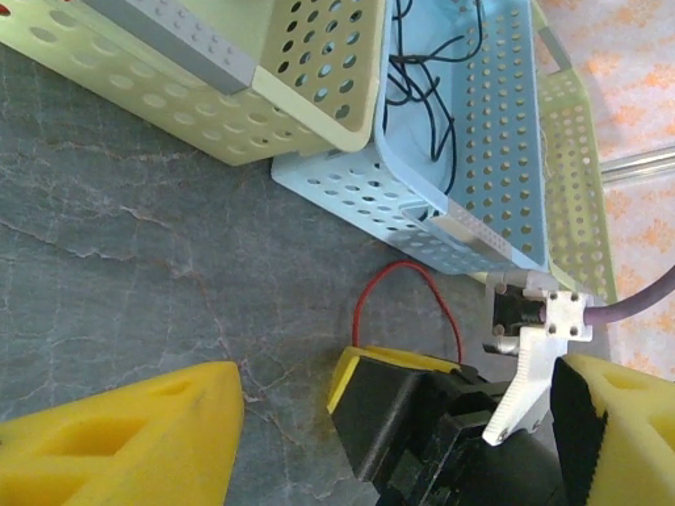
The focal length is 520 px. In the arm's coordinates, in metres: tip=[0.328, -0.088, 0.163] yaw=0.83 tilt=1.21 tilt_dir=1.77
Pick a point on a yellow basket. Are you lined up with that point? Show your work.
Yellow basket: at (305, 42)
Where the gripper would land if lowered vertically: (22, 396)
Error right in the image: about 0.077 m
Error up in the image: about 0.181 m
Image right, in the arm's axes = (cos(yaw), sin(yaw)) = (cos(0.83), sin(0.83)) = (0.675, 0.738)
Image up, in the arm's axes = (-sin(yaw), cos(yaw)) = (-0.738, 0.675)
Move = error right * image right + error up * image up = 0.077 * (0.675, 0.738) + 0.181 * (-0.738, 0.675) = (-0.082, 0.179) m
New position = tip + move = (0.328, -0.088) + (-0.082, 0.179) = (0.246, 0.091) m
Distance to move = sqrt((-0.082)^2 + 0.179^2) = 0.197 m
Lined up (within 0.02 m)? 0.197 >= 0.02, so no
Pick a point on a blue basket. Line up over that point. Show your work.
Blue basket: at (506, 203)
Where the gripper would land if lowered vertically: (22, 396)
Error right in the image: about 0.286 m
Error up in the image: about 0.149 m
Image right, in the arm's axes = (cos(yaw), sin(yaw)) = (cos(0.83), sin(0.83)) = (0.675, 0.738)
Image up, in the arm's axes = (-sin(yaw), cos(yaw)) = (-0.738, 0.675)
Move = error right * image right + error up * image up = 0.286 * (0.675, 0.738) + 0.149 * (-0.738, 0.675) = (0.083, 0.312) m
New position = tip + move = (0.328, -0.088) + (0.083, 0.312) = (0.411, 0.224) m
Distance to move = sqrt(0.083^2 + 0.312^2) = 0.323 m
Already lined up (within 0.02 m)? 0.323 >= 0.02, so no
